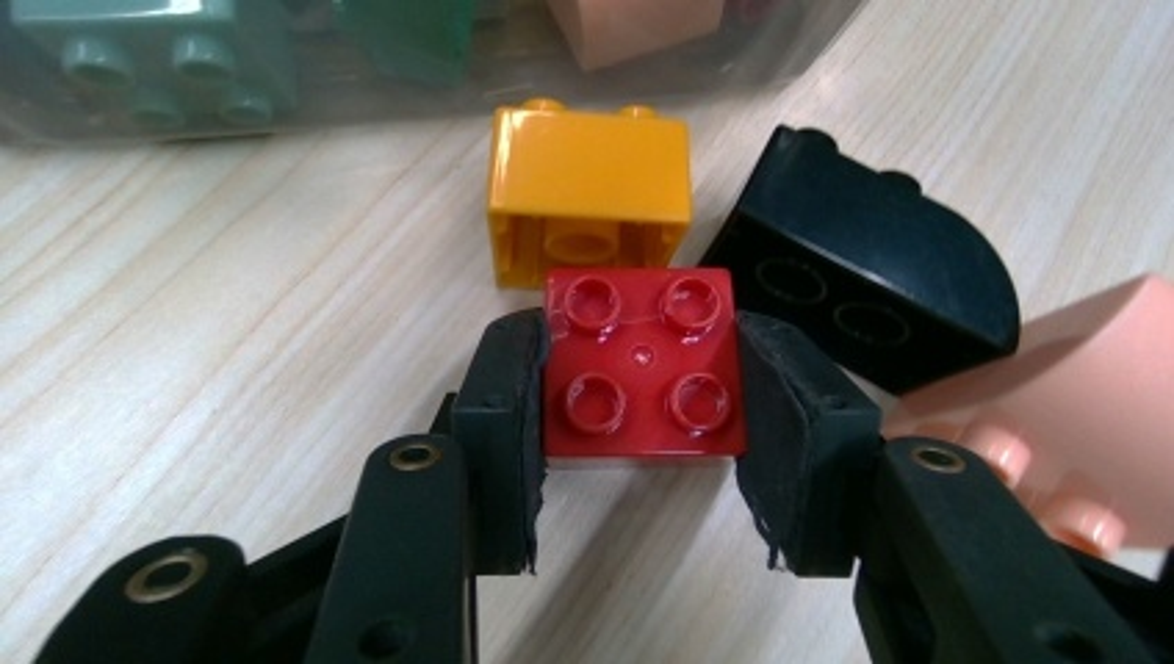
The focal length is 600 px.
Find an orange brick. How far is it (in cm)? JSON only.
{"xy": [588, 195], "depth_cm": 9.4}
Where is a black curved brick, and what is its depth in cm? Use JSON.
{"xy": [868, 261], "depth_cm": 9.4}
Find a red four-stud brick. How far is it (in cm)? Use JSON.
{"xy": [640, 366], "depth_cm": 8.6}
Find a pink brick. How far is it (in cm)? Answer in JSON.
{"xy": [1064, 402], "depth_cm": 8.2}
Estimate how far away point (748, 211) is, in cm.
9.5
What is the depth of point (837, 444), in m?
0.068
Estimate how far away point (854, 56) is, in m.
0.146
